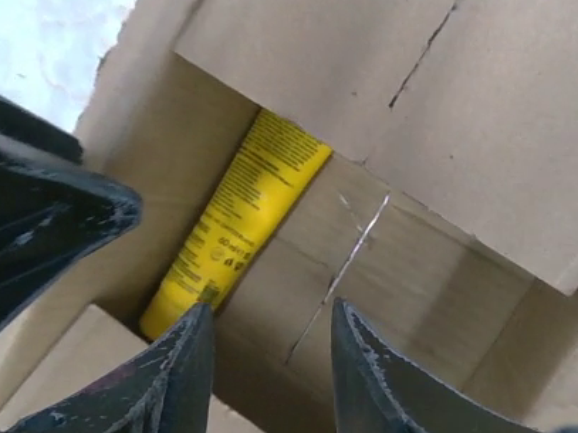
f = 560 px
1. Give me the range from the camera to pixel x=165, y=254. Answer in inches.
10.4 in.
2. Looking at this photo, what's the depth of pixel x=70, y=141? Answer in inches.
8.1 in.
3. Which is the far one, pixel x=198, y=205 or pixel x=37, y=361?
Pixel x=198, y=205.
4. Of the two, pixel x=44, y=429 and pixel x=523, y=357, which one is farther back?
Pixel x=523, y=357.
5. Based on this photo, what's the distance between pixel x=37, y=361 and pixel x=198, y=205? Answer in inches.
3.8 in.
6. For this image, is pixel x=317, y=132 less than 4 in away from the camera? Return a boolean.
False
